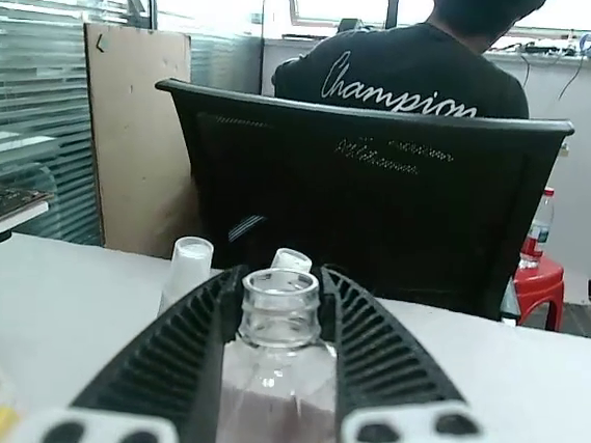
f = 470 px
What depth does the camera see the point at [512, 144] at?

0.499 metres

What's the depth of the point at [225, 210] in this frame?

0.669 metres

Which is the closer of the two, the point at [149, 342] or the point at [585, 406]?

The point at [149, 342]

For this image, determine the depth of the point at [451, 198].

0.556 metres

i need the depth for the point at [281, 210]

0.634 metres

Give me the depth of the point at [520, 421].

0.356 metres

